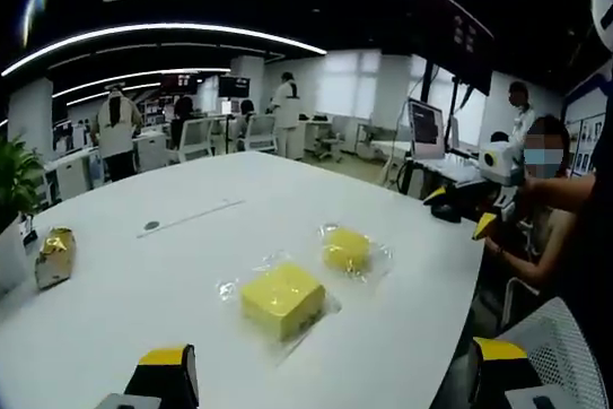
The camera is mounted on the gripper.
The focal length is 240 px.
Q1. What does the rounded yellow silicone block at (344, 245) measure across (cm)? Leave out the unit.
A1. 7.2

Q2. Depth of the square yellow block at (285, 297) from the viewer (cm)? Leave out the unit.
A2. 26.8

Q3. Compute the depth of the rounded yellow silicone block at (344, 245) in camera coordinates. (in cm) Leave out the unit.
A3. 38.7

